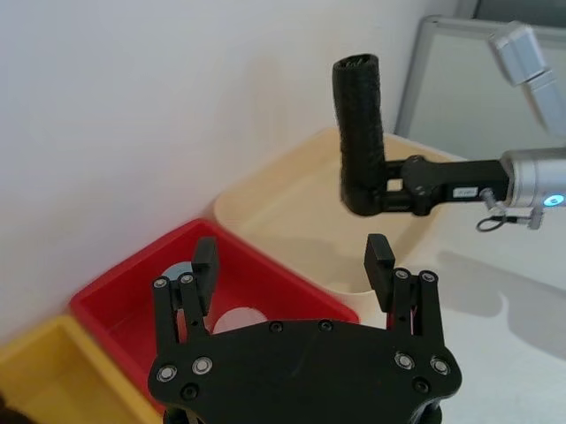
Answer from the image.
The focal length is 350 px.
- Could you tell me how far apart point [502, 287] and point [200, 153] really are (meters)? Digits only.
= 0.481
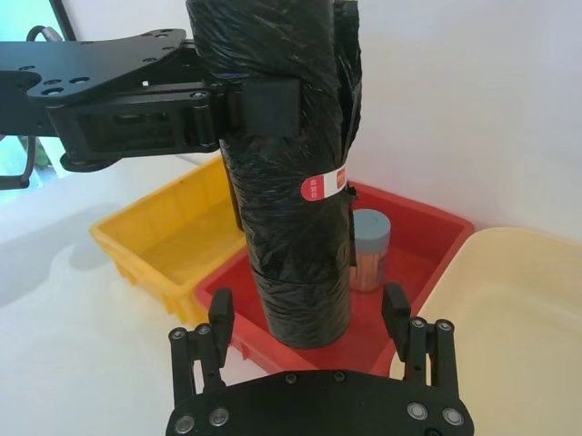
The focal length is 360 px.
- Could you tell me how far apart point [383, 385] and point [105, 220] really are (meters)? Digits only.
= 0.392
